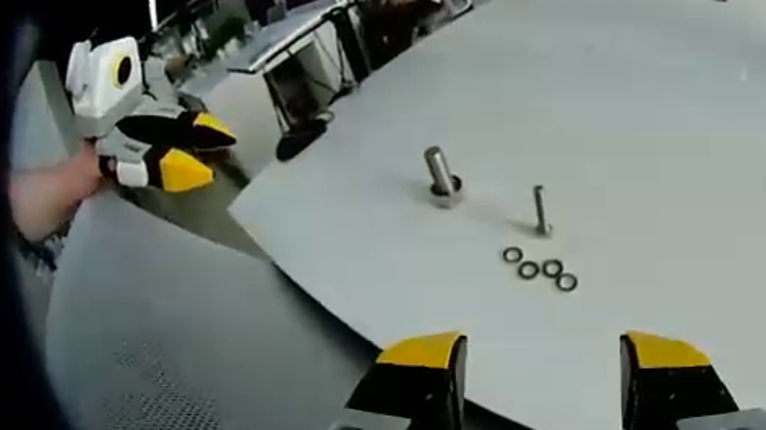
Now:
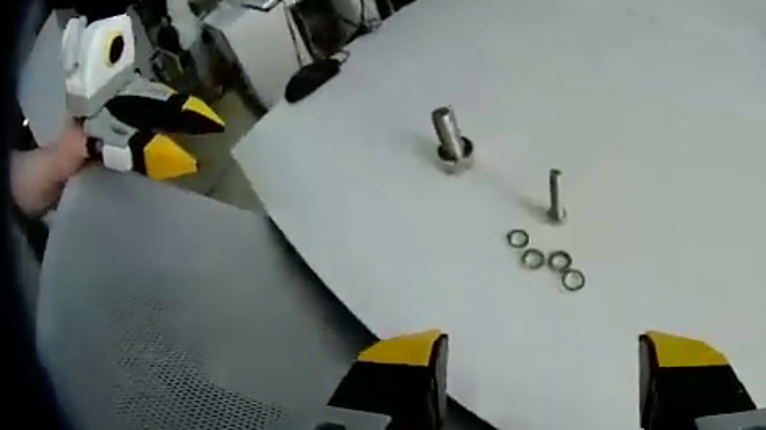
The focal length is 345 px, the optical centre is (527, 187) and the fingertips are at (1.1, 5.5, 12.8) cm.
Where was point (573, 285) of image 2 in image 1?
[567, 286]
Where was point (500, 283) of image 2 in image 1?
[500, 294]
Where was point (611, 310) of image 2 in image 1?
[603, 305]
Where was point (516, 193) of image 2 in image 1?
[507, 217]
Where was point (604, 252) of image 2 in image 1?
[592, 256]
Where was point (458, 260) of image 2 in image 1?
[460, 279]
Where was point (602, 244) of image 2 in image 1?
[590, 249]
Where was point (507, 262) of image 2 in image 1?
[504, 275]
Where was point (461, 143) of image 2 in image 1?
[452, 180]
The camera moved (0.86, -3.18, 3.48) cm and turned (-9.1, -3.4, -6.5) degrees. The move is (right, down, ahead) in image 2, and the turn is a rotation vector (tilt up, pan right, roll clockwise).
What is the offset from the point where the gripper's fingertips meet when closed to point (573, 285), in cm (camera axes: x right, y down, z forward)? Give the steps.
Same point in image 1: (567, 286)
Lens distortion: small
With the camera's turn undone = (567, 286) rotated by (9.1, 3.4, 6.5) degrees = (578, 234)
Disparity in y = 234 − 285 = -51 px
Pixels from centre = 234 − 187 = 47 px
Depth = (focal length × move down − pixels from centre × move ahead) ÷ disparity = (345 × (-3.18) − 47 × 3.48) ÷ (-51) = (-1097.1 − 163.56) ÷ (-51) = -1260.66 ÷ (-51) = 24.7 cm
Right of the camera ≈ 3.4 cm
Down from the camera ≈ 7.3 cm
Offset = (right, down, depth) − fingertips = (3.4, 7.3, 24.7) − (1.1, 5.5, 12.8) = (2.3, 1.8, 11.9) cm
Would the fingertips close on that exact spot? no
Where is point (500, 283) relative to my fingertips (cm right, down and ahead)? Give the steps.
Same point in image 1: (500, 294)
Lens distortion: small
With the camera's turn undone = (500, 294) rotated by (9.1, 3.4, 6.5) degrees = (513, 234)
Disparity in y = 234 − 283 = -49 px
Pixels from centre = 234 − 187 = 47 px
Depth = (focal length × move down − pixels from centre × move ahead) ÷ disparity = (345 × (-3.18) − 47 × 3.48) ÷ (-49) = (-1097.1 − 163.56) ÷ (-49) = -1260.66 ÷ (-49) = 25.7 cm
Right of the camera ≈ -2.1 cm
Down from the camera ≈ 7.4 cm
Offset = (right, down, depth) − fingertips = (-2.1, 7.4, 25.7) − (1.1, 5.5, 12.8) = (-3.2, 1.9, 12.9) cm
Would the fingertips close on that exact spot? no
